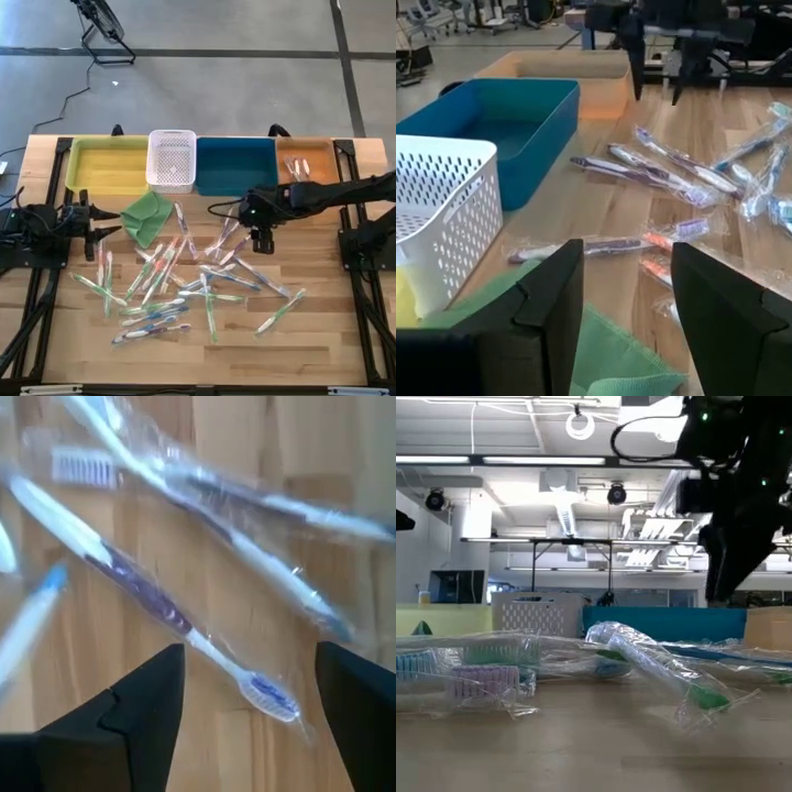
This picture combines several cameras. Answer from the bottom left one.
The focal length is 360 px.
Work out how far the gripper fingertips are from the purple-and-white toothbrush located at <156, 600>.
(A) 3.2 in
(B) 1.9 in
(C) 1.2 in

A

